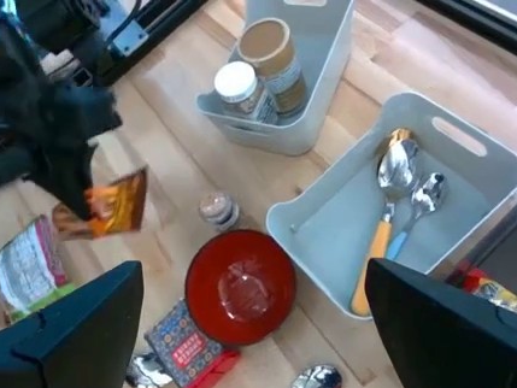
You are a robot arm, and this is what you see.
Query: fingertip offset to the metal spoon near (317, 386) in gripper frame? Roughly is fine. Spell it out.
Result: Right: eight centimetres, then down: twenty-three centimetres, then forward: nineteen centimetres
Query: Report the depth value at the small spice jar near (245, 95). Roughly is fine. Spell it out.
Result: Forty-one centimetres
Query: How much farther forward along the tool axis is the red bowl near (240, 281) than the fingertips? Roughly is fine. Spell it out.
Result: Twenty-seven centimetres
